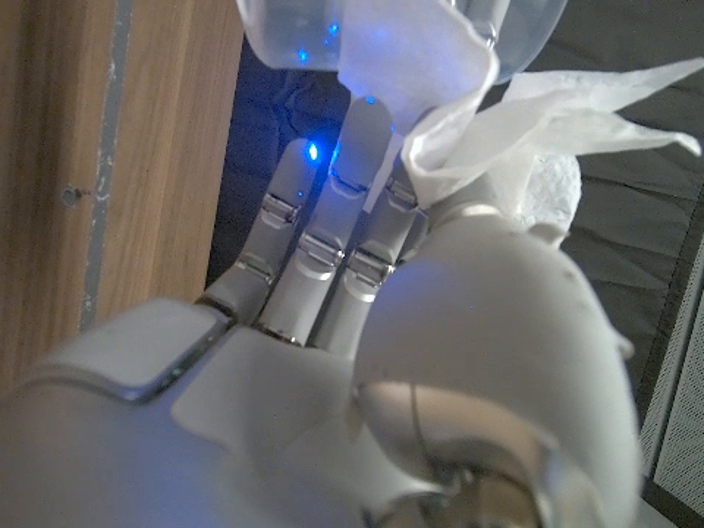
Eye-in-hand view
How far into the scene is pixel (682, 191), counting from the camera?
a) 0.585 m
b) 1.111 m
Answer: a
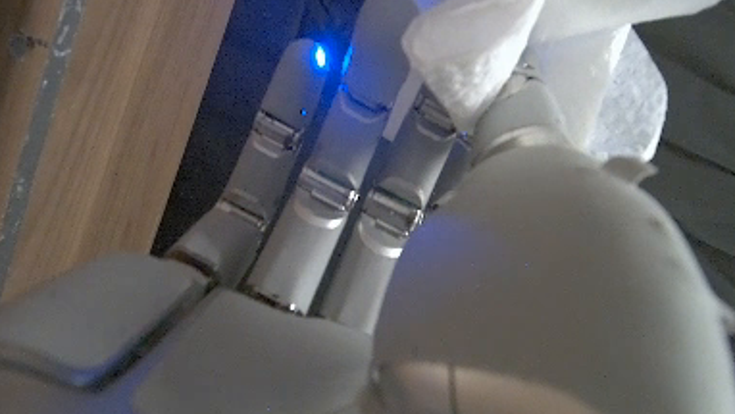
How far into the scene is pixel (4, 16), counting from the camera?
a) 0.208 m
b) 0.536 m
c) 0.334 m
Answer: a
